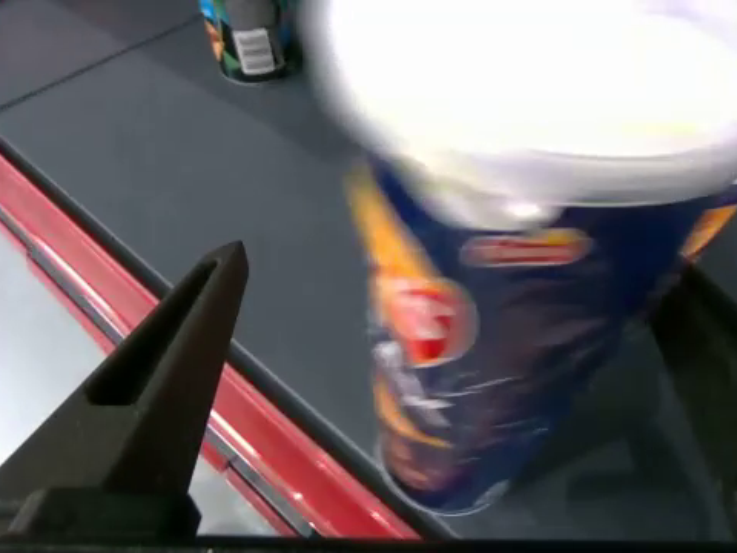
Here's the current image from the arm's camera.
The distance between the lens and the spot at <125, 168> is 37.4 centimetres.
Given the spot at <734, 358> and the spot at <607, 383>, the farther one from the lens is the spot at <607, 383>.
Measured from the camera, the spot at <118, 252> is 32.9 centimetres away.
